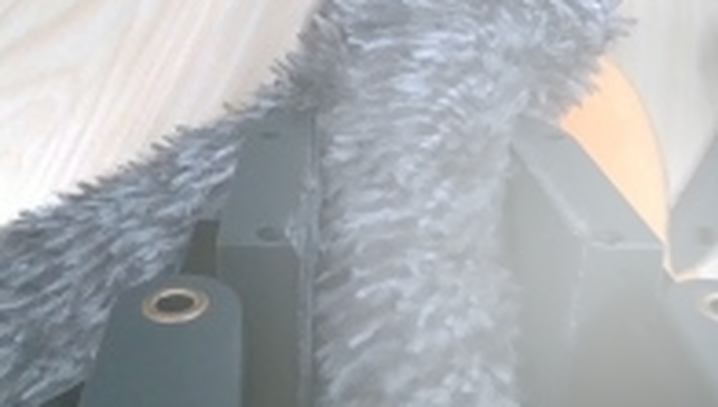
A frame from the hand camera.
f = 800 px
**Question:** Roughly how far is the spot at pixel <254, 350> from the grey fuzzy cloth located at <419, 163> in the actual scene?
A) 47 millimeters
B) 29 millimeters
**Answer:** B

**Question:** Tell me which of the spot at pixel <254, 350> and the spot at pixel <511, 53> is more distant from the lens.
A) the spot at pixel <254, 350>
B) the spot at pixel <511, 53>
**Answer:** B

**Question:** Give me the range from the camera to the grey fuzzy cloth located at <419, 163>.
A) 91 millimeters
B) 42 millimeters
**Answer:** A

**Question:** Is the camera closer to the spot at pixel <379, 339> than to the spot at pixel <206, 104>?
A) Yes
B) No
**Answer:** A

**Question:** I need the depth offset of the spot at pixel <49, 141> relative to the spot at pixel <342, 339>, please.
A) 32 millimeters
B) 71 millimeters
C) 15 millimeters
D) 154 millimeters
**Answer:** D

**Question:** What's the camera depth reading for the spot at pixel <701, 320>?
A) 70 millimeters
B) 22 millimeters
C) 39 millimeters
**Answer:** A

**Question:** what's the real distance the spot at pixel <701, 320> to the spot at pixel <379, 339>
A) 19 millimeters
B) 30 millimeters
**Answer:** B

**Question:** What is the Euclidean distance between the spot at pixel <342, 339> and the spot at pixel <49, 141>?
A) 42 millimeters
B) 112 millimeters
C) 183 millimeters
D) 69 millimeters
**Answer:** C

